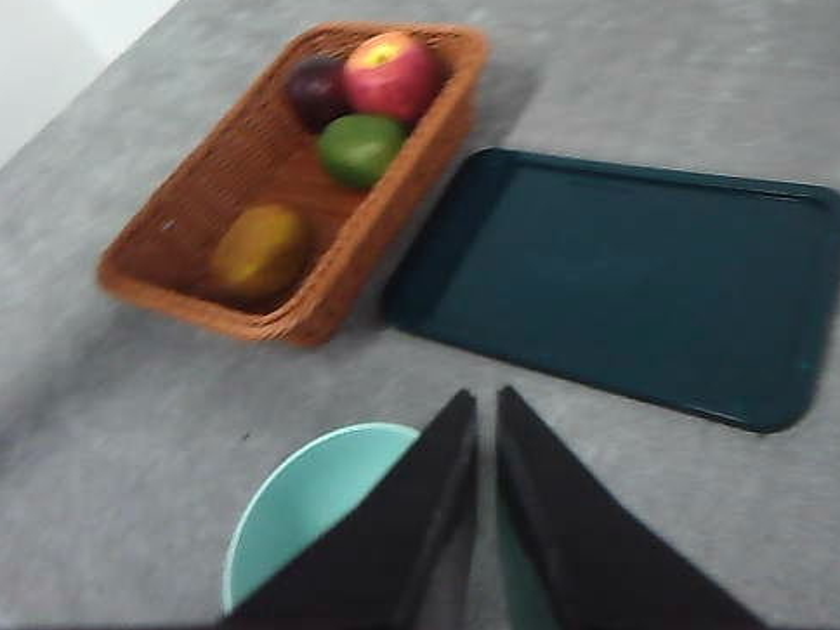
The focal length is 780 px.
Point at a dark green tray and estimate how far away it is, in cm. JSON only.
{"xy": [670, 288], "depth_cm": 45.6}
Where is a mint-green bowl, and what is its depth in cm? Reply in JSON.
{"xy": [313, 490], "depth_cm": 40.1}
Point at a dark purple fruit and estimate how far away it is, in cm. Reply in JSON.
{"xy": [316, 80], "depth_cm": 59.8}
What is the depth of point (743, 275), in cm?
44.7
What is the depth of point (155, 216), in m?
0.565
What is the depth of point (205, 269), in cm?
58.9
